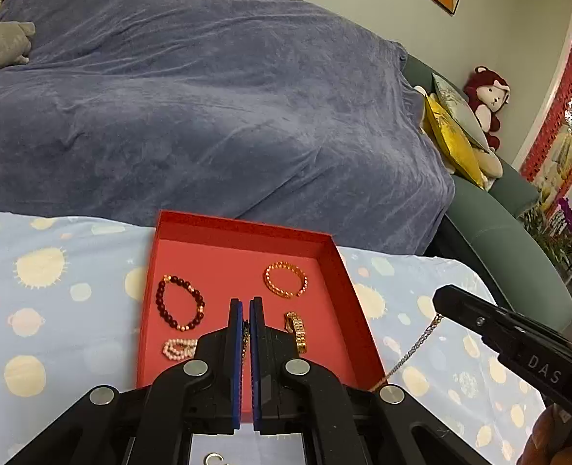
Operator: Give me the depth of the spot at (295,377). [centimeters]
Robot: 7.4
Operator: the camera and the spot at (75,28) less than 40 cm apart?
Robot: no
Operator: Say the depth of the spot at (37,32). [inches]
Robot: 27.6
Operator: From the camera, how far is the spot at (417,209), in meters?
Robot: 1.107
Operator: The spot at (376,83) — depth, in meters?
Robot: 1.297
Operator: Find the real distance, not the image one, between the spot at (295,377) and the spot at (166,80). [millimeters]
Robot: 1033
